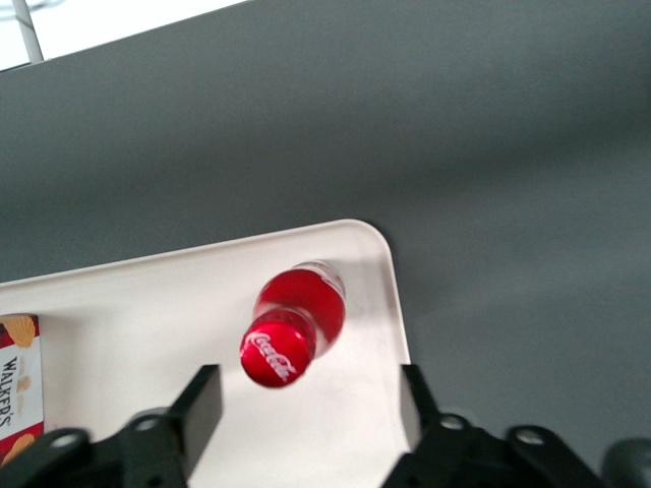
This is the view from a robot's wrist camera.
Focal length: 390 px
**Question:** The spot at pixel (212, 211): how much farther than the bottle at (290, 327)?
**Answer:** around 174 millimeters

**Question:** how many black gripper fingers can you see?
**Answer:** there are two black gripper fingers.

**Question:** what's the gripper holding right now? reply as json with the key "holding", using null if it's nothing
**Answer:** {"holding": null}

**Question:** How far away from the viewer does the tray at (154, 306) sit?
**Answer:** around 331 millimeters

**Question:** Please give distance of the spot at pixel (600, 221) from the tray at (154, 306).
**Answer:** around 385 millimeters

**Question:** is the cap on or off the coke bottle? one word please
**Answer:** on

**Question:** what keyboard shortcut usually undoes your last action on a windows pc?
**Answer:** ctrl + z

